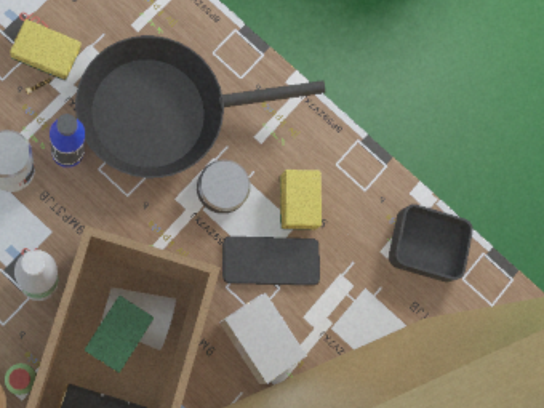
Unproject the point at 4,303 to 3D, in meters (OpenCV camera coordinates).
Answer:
(-0.415, 0.154, 1.374)

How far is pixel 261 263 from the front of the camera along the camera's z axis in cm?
146.6

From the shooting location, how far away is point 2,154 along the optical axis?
1308 mm

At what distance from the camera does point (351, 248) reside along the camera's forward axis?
4.958ft

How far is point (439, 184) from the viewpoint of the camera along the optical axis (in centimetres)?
230.7

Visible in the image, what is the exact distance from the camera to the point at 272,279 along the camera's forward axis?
146.4 centimetres

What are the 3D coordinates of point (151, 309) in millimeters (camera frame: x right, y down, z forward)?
(-180, 158, 1343)

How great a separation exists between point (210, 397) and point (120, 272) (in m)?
0.239

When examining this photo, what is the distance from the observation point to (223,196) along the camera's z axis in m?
1.446

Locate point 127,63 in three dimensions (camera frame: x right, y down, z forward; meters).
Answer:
(-0.241, -0.235, 1.486)

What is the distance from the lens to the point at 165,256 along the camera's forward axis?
1271 mm

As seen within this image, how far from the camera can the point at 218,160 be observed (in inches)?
57.38

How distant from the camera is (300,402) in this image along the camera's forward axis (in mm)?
1093

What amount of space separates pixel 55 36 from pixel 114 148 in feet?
0.680
